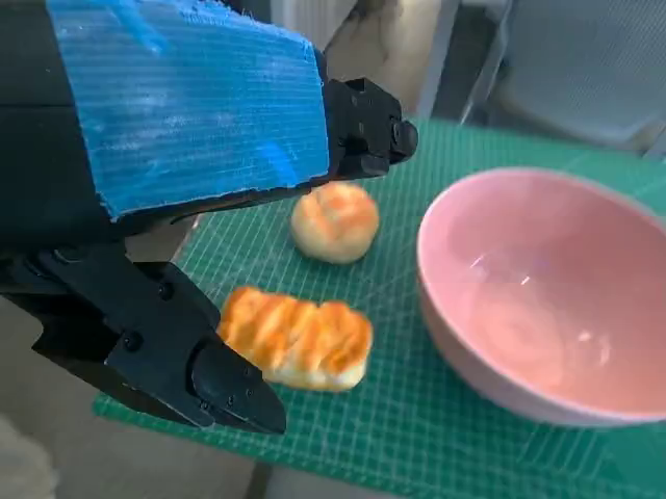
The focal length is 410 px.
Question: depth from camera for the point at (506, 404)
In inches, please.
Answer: About 9.4 inches

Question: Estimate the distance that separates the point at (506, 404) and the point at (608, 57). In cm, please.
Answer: About 97.3 centimeters

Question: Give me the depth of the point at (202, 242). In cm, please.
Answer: About 37.2 centimeters

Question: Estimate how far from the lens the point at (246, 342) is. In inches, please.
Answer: About 10.8 inches

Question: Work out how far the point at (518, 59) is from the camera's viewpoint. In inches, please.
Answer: About 38.9 inches

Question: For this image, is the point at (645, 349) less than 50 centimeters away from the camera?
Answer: Yep

